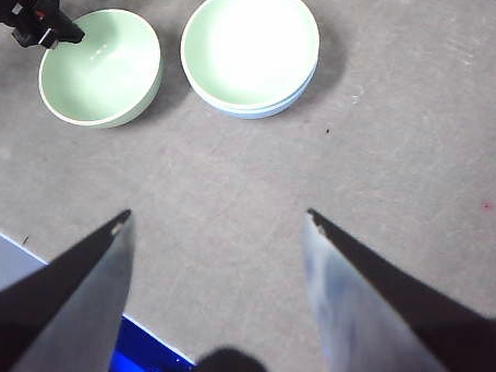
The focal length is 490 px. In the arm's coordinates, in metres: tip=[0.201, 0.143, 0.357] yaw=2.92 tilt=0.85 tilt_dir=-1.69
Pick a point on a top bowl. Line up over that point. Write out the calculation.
Top bowl: at (249, 51)
Going straight down, the gripper lands at: (259, 331)
Error right in the image ≈ -0.002 m
Error up in the image ≈ 0.288 m
Image right, in the arm's axes = (cos(yaw), sin(yaw)) = (cos(2.92), sin(2.92)) = (-0.976, 0.220)
Image up, in the arm's axes = (-sin(yaw), cos(yaw)) = (-0.220, -0.976)
Move = error right × image right + error up × image up = -0.002 × (-0.976, 0.220) + 0.288 × (-0.220, -0.976) = (-0.061, -0.282) m
New position = tip + move = (0.201, 0.143) + (-0.061, -0.282) = (0.140, -0.139) m
Length of the move = √((-0.061)² + (-0.282)²) = 0.289 m
Lined up before the move (within 0.02 m)? 0.289 ≥ 0.02, so no
